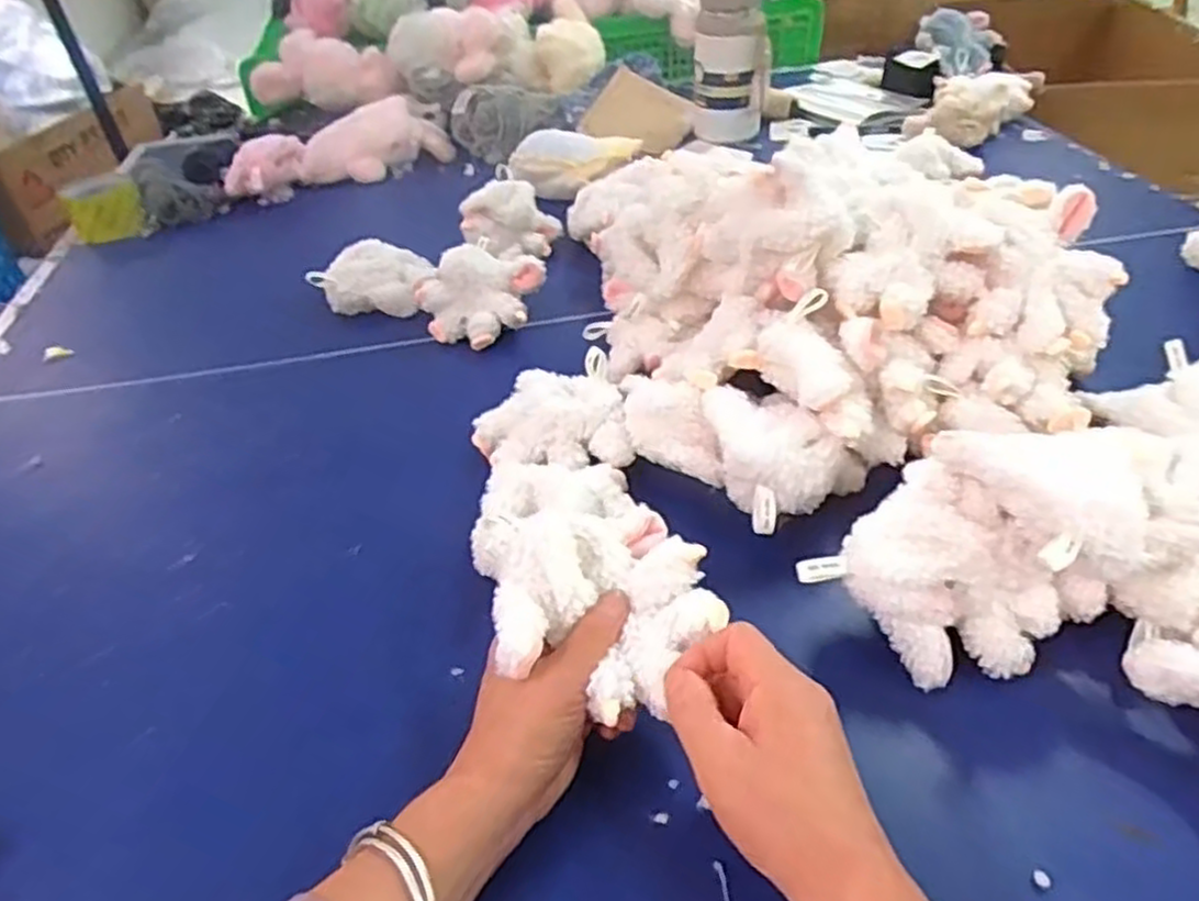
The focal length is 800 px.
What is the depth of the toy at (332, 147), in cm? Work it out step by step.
Edge pixels: (224, 185), (441, 124)
Actual span ≈ 32.0 cm
Apparent span = √((441 - 224)² + (185 - 124)²) = 225 px
Depth = focal length × actual span / apparent span = 800 × 32.0 / 225 = 113.8 cm
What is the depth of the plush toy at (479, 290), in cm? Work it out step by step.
Edge pixels: (416, 289), (539, 288)
Actual span ≈ 12.2 cm
Apparent span = √((539 - 416)² + (289 - 288)²) = 123 px
Depth = focal length × actual span / apparent span = 800 × 12.2 / 123 = 79.3 cm
